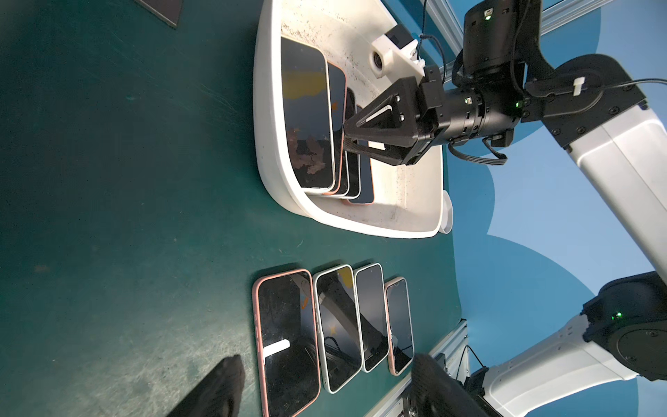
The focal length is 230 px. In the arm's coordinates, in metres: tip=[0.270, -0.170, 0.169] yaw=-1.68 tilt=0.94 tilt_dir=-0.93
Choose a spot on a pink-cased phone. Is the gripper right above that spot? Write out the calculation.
Pink-cased phone: pixel (265, 278)
Where the gripper would land: (202, 303)
Error right in the image: about 0.056 m
Error up in the image: about 0.016 m
Image right, in the arm's axes = (cos(yaw), sin(yaw)) = (cos(-1.68), sin(-1.68)) = (-0.109, -0.994)
Image up, in the arm's axes = (-sin(yaw), cos(yaw)) = (0.994, -0.109)
Move = error right * image right + error up * image up = 0.056 * (-0.109, -0.994) + 0.016 * (0.994, -0.109) = (0.010, -0.057) m
Target = tip + move = (0.270, -0.170) + (0.010, -0.057) = (0.280, -0.227) m
Length of the move = sqrt(0.010^2 + (-0.057)^2) = 0.058 m
Lined up (within 0.02 m)? 0.058 >= 0.02, so no
